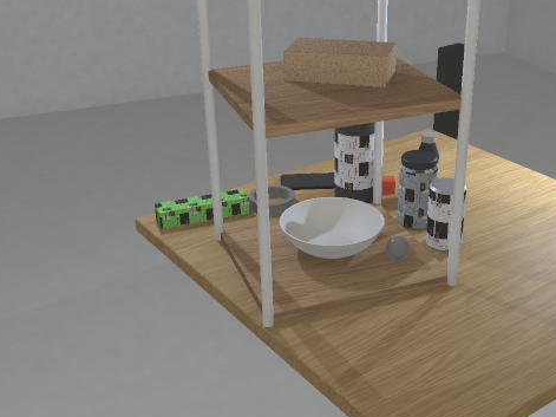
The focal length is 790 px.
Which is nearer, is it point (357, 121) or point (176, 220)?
point (357, 121)

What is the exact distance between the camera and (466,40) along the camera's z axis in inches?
45.00

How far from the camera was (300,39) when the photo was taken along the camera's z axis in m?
1.32

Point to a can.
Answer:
[440,214]

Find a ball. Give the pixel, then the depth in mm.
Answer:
[398, 247], 1352 mm

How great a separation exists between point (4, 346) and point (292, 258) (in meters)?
1.51

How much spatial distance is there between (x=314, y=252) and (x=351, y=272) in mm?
72

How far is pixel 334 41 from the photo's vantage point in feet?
4.29

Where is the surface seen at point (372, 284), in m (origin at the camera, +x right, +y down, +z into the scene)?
(0.158, 0.126, 1.310)

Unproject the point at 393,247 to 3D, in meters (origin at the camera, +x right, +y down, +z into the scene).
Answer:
(0.200, 0.067, 1.354)

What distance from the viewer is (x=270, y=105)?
1.18 metres

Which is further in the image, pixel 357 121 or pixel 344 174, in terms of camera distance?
pixel 344 174

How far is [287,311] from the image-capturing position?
4.095 ft

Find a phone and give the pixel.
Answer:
[308, 181]

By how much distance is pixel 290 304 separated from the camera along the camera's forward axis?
126.5cm

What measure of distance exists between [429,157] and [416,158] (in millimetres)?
25

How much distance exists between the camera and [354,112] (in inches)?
44.99

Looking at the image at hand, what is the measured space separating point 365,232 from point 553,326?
378mm

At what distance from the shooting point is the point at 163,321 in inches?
104.05
